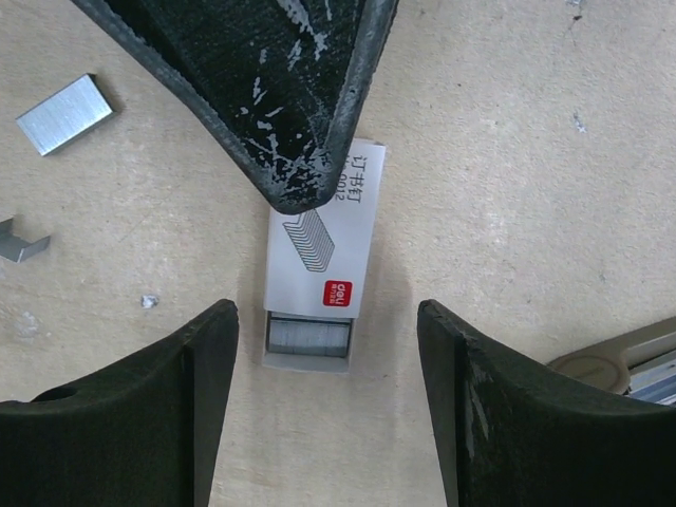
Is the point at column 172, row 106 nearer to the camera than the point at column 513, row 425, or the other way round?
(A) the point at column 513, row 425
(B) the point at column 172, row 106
A
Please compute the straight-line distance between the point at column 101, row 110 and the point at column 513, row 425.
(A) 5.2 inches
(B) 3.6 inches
A
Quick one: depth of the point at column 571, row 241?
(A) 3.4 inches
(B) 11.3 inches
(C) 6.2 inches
C
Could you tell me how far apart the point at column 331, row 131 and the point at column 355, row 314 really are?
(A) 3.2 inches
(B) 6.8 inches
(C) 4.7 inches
A
